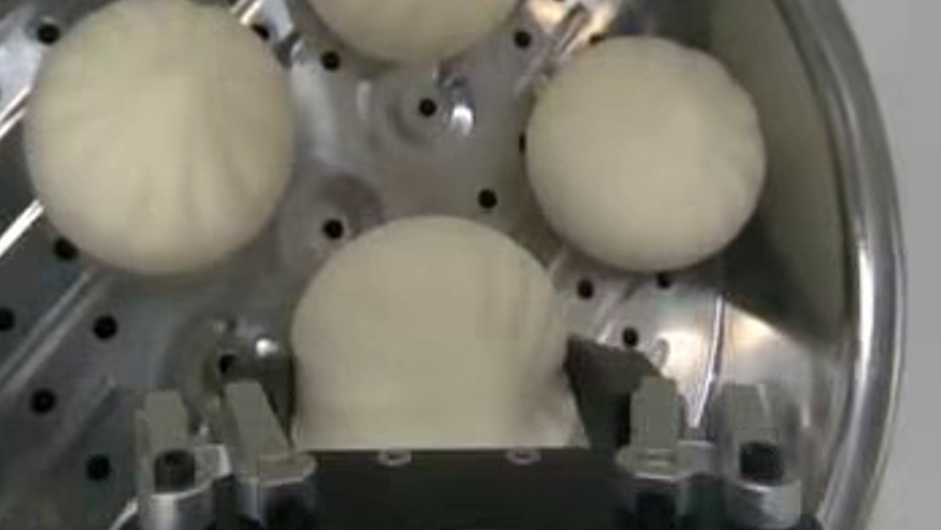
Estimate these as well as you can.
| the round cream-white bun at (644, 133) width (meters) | 0.071 |
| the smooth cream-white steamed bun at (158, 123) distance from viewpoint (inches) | 8.5 |
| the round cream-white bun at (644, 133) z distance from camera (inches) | 10.7 |
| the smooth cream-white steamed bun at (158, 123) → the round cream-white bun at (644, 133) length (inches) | 5.7 |
